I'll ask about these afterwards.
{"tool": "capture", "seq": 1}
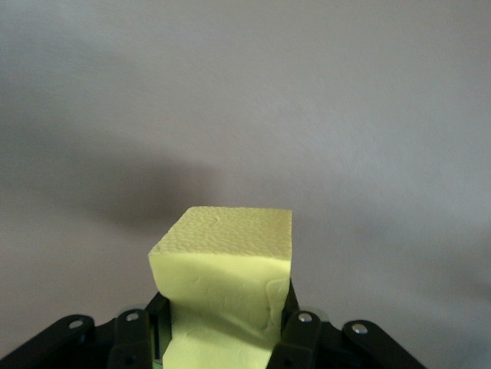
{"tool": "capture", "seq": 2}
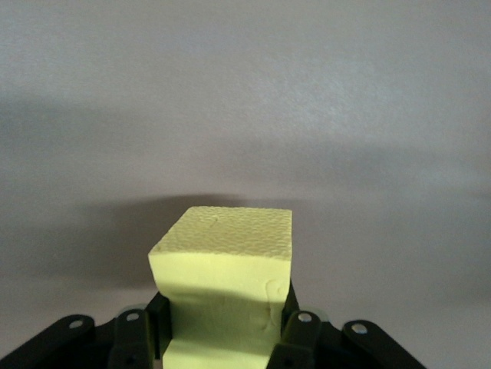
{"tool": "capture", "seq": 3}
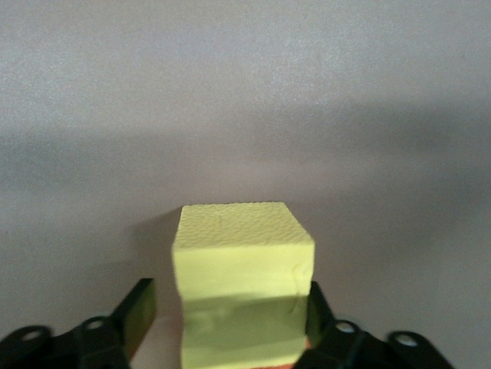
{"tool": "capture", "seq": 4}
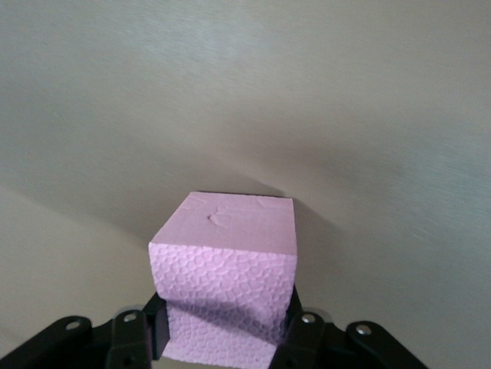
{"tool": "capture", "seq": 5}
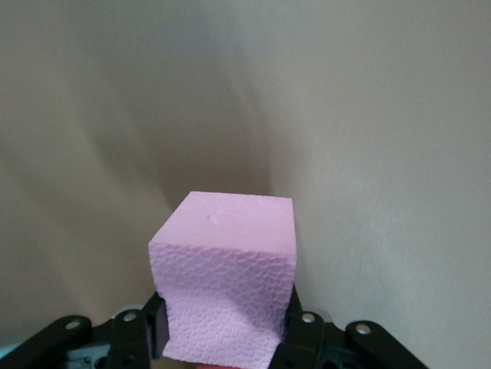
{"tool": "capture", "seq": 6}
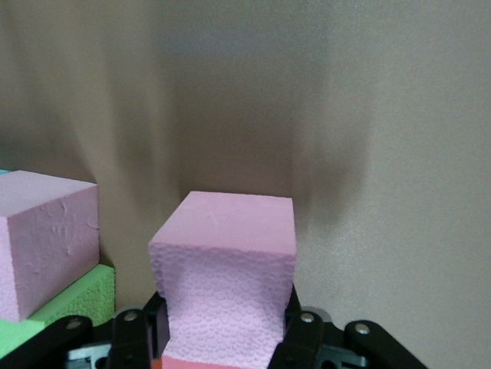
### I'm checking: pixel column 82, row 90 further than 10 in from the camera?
No

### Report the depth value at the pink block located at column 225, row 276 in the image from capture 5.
About 4.7 in

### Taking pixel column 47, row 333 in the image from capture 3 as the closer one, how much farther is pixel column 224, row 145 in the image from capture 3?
About 2.6 in

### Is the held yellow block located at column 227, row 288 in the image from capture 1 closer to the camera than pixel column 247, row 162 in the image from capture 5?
Yes

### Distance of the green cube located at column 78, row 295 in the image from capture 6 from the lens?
About 7.0 in

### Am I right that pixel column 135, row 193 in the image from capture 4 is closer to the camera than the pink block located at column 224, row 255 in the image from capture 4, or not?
No

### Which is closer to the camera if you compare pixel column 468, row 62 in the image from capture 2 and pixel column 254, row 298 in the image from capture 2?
Pixel column 254, row 298 in the image from capture 2

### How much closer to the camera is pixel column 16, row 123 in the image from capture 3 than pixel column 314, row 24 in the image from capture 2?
2.0 in

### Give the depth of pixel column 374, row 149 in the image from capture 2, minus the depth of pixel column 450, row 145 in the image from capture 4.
3.0 in

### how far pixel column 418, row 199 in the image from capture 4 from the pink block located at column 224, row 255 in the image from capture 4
About 4.7 in

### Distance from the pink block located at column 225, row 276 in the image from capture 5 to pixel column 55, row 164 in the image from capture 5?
About 7.0 in

